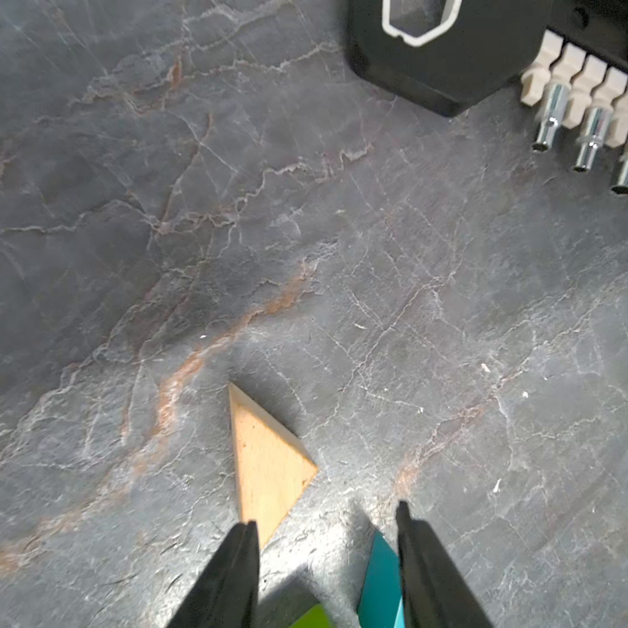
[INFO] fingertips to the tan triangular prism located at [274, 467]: 4.6 cm
